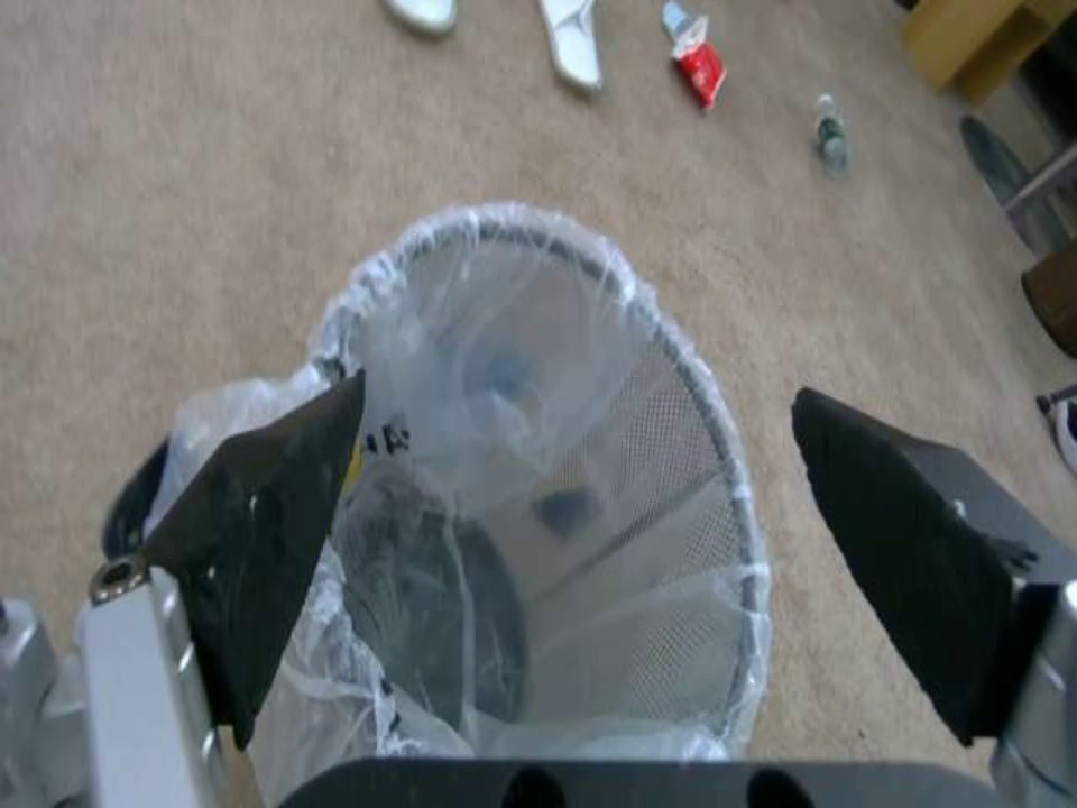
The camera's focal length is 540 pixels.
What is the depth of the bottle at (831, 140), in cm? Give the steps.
Real span ≈ 16.4 cm
Endpoints: (824, 93), (837, 174)
Apparent span = sqrt((837 - 824)^2 + (174 - 93)^2) = 82 px
Depth = focal length * real span / apparent span = 540 * 16.4 / 82 = 108.0 cm
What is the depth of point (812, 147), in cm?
113.6
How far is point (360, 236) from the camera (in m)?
0.544
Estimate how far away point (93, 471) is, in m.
0.373
